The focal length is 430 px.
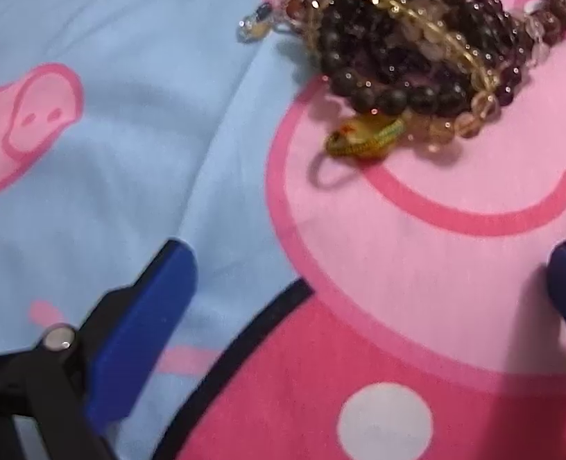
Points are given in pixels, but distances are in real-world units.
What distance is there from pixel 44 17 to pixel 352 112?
18.8 centimetres

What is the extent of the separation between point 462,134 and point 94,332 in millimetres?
114

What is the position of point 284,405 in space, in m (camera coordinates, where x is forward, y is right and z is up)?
(0.103, -0.001, -0.045)

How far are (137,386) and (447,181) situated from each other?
0.328ft

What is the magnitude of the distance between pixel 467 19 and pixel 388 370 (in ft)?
0.37

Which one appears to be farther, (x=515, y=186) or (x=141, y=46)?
(x=141, y=46)

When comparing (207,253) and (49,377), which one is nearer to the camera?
(49,377)

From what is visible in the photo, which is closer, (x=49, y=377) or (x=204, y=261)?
(x=49, y=377)

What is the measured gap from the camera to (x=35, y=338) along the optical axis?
119 millimetres

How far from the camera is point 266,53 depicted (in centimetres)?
15.2

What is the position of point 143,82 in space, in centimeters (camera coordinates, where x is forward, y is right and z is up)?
(15.5, -5.7, 5.4)

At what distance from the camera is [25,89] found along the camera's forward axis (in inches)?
6.62

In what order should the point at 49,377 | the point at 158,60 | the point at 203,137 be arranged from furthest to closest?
1. the point at 158,60
2. the point at 203,137
3. the point at 49,377

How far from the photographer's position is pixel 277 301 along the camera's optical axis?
114 mm

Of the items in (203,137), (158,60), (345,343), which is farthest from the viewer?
(158,60)

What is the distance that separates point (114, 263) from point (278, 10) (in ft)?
0.39

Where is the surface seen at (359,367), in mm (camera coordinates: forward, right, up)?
(103, 18, -35)

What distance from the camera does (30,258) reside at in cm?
13.1

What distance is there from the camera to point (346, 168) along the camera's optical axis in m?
0.13

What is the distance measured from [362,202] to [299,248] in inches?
0.89

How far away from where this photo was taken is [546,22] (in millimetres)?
126

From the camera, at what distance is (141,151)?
5.54 inches

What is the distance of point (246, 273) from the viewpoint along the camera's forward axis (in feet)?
0.39
